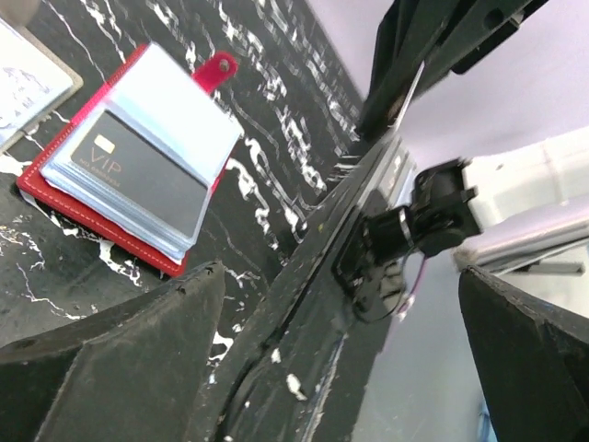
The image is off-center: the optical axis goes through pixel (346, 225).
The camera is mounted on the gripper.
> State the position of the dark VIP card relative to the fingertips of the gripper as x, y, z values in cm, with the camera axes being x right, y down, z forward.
-13.5, -5.4, 10.5
